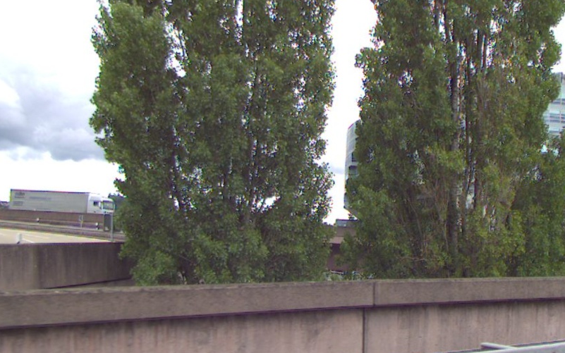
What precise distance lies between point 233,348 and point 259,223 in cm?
1356

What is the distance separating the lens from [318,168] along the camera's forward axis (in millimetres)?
16900

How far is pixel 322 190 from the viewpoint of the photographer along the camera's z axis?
57.8 ft

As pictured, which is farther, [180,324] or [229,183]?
[229,183]

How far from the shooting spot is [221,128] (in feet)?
48.9

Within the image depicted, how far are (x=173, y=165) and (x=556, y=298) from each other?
34.4 ft

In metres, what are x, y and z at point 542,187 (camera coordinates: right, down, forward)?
(7.74, 0.33, 20.62)

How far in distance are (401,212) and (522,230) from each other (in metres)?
4.78

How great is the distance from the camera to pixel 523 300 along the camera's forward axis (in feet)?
22.3

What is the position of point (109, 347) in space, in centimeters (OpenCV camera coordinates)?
(-111, 106, 439)

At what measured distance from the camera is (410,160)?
2011cm

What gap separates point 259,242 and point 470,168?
26.6 ft

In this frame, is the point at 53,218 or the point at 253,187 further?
the point at 53,218

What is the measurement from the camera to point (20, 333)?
162 inches

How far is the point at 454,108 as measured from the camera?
70.0 ft

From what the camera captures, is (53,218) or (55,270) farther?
(53,218)

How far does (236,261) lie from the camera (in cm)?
1485

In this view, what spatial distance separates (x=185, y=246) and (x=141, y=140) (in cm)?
277

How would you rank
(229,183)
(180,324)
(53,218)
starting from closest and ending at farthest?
(180,324) → (229,183) → (53,218)

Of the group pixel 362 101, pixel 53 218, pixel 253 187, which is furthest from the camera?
pixel 53 218

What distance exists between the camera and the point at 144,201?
622 inches

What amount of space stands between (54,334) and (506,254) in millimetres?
19562

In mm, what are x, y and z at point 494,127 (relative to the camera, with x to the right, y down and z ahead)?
(6001, -1301, 19762)
